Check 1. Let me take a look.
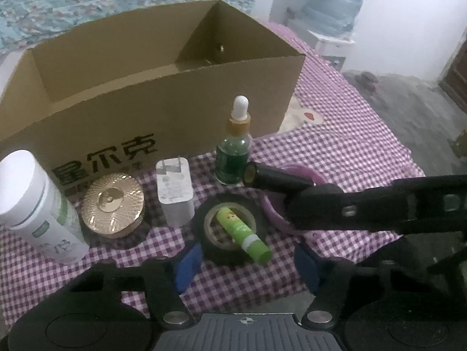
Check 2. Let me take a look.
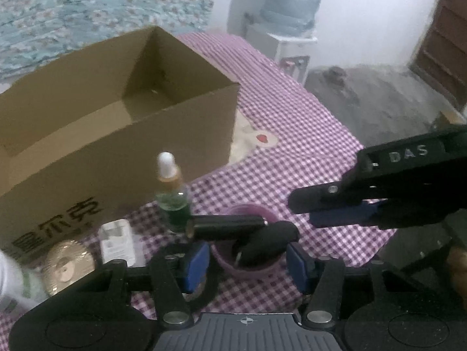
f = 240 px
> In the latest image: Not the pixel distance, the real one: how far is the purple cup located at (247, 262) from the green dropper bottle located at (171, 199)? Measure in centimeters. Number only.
8.1
